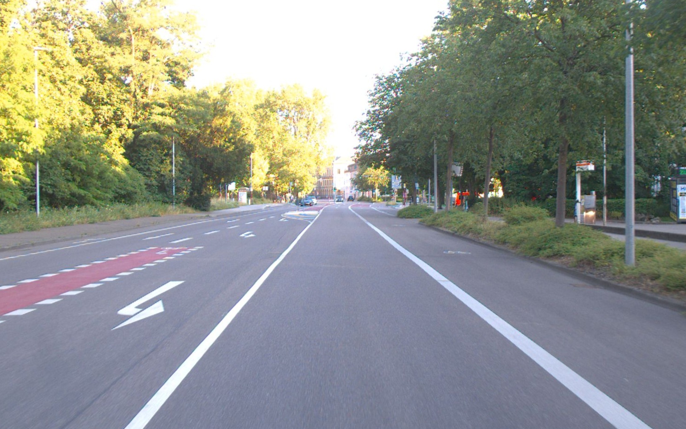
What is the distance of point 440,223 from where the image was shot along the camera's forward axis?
123ft

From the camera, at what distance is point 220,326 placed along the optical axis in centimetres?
864

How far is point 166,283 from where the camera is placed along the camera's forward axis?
1302 cm

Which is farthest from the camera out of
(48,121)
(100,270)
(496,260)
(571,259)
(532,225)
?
(48,121)

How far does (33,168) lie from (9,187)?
2397mm

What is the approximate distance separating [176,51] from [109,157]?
62.3 ft

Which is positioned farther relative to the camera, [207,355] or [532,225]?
[532,225]

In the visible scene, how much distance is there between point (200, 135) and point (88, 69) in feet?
50.6

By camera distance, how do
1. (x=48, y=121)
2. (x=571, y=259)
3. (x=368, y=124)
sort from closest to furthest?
1. (x=571, y=259)
2. (x=48, y=121)
3. (x=368, y=124)

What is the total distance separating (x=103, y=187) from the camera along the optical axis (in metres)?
49.5

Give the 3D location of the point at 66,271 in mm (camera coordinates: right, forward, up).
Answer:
(-5755, 15674, -1126)

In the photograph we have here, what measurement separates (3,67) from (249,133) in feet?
131

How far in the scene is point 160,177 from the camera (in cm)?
6474

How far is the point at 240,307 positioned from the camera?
10.00 metres

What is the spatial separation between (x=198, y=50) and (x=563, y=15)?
51.4 meters

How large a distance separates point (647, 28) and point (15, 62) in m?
29.2

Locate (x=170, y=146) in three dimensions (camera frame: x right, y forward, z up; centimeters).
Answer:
(-1537, 6677, 574)

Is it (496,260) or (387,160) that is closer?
(496,260)

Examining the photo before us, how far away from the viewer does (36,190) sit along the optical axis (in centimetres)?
4114

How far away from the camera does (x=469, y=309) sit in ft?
32.8

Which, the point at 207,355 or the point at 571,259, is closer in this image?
the point at 207,355

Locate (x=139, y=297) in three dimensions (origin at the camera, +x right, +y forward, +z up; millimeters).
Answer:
(-3098, 11420, -1195)

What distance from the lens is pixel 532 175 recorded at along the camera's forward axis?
54807 millimetres
